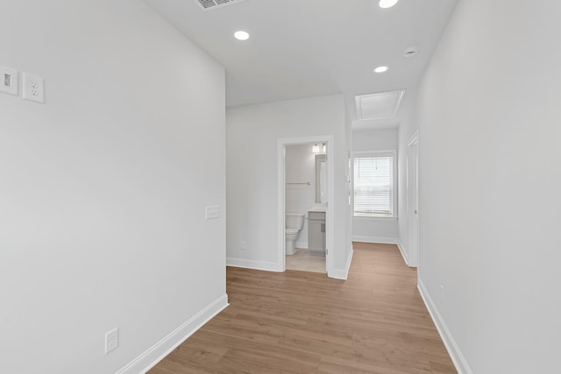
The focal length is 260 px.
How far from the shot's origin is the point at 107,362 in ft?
5.44

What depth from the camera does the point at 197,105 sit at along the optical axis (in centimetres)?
253

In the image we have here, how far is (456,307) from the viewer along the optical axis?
6.67ft

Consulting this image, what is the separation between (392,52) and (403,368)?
2826 millimetres

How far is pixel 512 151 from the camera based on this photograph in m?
1.29

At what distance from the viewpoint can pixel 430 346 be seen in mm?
2219

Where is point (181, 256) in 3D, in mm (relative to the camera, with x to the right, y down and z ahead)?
(-871, 606, 2305)

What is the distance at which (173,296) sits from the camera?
7.29 ft

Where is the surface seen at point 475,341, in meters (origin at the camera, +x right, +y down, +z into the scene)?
(1.24, 0.98, 1.68)

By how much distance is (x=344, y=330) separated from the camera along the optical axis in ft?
8.11

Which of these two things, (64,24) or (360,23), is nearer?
(64,24)

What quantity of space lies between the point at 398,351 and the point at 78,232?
247 cm

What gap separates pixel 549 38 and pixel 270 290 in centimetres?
328

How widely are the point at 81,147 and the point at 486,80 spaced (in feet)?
7.86

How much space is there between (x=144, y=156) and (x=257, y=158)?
2414 millimetres

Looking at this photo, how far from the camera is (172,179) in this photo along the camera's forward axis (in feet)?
7.25

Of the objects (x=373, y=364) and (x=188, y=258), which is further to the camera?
(x=188, y=258)

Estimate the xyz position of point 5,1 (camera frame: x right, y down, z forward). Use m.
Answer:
(-1.27, -0.86, 1.22)

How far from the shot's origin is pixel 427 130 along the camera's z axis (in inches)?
118

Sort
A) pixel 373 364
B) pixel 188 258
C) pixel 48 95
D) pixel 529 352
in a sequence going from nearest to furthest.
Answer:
pixel 529 352 < pixel 48 95 < pixel 373 364 < pixel 188 258

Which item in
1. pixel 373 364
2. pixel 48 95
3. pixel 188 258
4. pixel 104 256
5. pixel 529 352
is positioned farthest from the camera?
pixel 188 258

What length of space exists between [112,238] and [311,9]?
7.19ft

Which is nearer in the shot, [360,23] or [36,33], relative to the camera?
[36,33]
